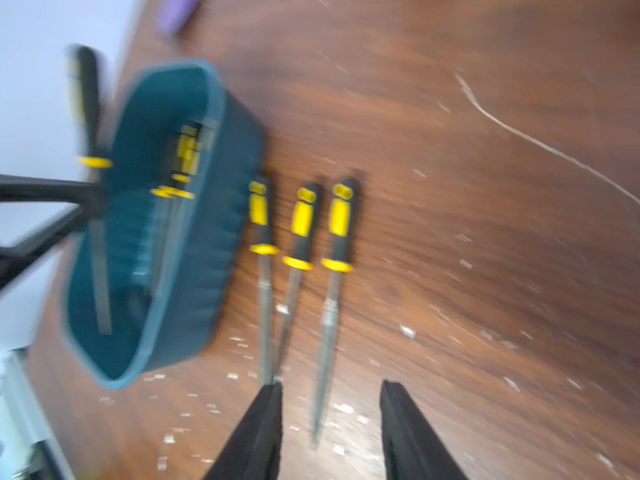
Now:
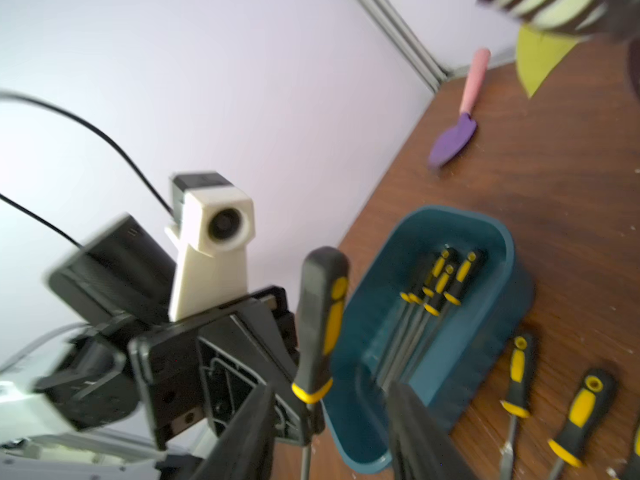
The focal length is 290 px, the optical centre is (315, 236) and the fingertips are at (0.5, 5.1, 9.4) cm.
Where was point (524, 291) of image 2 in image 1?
[251, 137]
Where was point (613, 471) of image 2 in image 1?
[326, 257]
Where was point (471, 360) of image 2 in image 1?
[217, 219]
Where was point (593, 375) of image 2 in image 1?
[304, 188]
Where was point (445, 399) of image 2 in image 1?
[201, 267]
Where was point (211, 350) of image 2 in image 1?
out of view
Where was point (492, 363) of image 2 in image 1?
[243, 219]
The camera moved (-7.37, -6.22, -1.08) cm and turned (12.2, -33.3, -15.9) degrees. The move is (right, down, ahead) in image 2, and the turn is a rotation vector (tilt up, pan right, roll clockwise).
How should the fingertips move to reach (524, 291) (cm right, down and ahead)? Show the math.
In image 1: (251, 137)
Lens distortion: small, but non-square pixels can throw off triangulation
Estimated depth ≈ 24.3 cm
Right of the camera ≈ 17.5 cm
Down from the camera ≈ 4.3 cm
From the fingertips = (right, down, depth) - fingertips = (17.5, 4.3, 24.3) - (0.5, 5.1, 9.4) = (17.0, -0.8, 14.9) cm
Would the fingertips close on that exact spot? no
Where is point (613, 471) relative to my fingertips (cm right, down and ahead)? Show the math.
In image 1: (326, 257)
Lens distortion: small
With the camera's turn undone = (326, 257) rotated by (-12.2, 33.3, 15.9) degrees = (506, 365)
Disparity in x = 506 - 613 = -107 px
Pixels from centre = 506 - 315 = 191 px
Depth = (focal length × move right - pixels from centre × move ahead) / disparity = (290 × (-7.37) - 191 × (-1.08)) / (-107) = (-2137.3 - (-206.28)) / (-107) = -1931.02 / (-107) = 18.0 cm
Right of the camera ≈ 18.6 cm
Down from the camera ≈ 13.7 cm
From the fingertips = (right, down, depth) - fingertips = (18.6, 13.7, 18.0) - (0.5, 5.1, 9.4) = (18.1, 8.6, 8.6) cm
Would the fingertips close on that exact spot? no
